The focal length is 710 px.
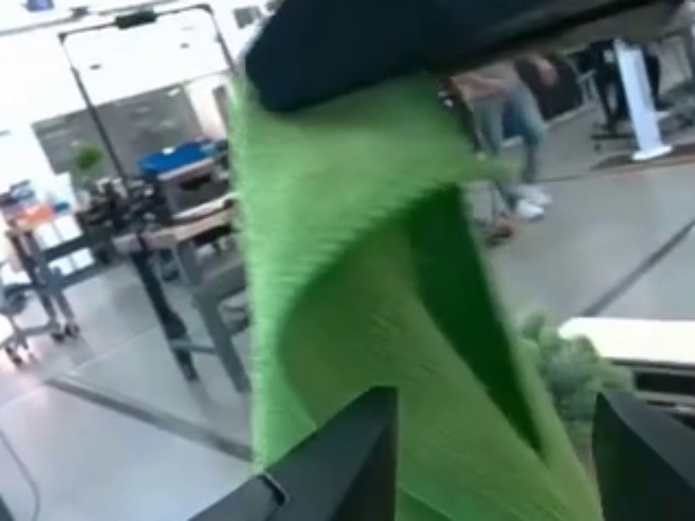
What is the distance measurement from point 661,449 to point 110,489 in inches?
121.66

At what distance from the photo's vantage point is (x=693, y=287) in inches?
108.29

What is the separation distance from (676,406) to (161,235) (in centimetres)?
326.9

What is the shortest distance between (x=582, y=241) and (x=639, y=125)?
137.4cm

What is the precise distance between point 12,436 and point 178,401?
101.7cm

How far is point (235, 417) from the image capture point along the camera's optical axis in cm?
312.4

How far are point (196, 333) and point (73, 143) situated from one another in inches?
61.49

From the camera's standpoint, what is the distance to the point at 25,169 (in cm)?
463.3

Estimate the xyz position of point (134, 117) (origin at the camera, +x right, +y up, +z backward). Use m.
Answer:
(-1.267, 0.865, -4.576)

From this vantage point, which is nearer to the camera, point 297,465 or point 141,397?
point 297,465

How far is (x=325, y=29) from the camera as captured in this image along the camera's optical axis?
0.413 feet

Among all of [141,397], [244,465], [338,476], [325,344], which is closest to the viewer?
[338,476]

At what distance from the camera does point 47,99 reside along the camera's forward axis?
15.184 ft

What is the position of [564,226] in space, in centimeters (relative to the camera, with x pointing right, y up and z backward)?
(128.5, 20.2, -408.2)

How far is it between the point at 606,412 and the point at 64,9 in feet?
16.556

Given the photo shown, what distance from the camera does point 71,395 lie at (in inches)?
163.20

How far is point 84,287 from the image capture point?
4801 millimetres

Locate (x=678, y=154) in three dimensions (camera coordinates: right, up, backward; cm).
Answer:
(220.8, 71.5, -452.3)

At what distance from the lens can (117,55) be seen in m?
4.619

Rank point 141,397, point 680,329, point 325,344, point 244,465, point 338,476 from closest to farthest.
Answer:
point 338,476 < point 325,344 < point 680,329 < point 244,465 < point 141,397

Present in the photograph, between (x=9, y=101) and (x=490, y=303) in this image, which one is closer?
(x=490, y=303)

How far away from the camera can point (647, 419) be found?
88 millimetres

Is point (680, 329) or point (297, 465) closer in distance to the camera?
point (297, 465)
